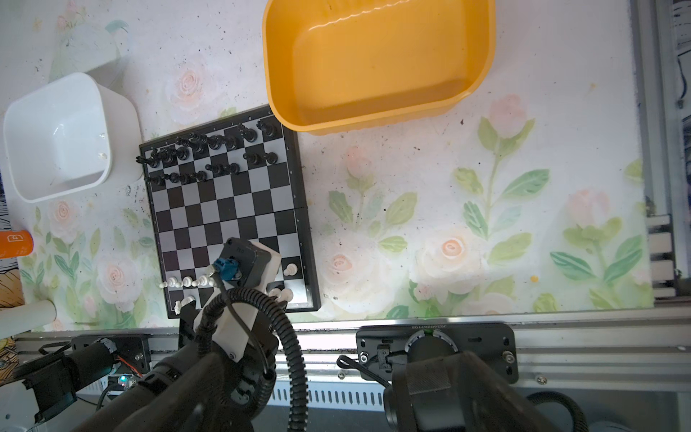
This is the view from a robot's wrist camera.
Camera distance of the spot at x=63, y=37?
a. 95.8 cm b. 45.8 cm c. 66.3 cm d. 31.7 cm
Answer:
b
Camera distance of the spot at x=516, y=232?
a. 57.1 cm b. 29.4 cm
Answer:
b
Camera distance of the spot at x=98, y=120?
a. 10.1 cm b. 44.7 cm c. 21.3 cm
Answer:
b
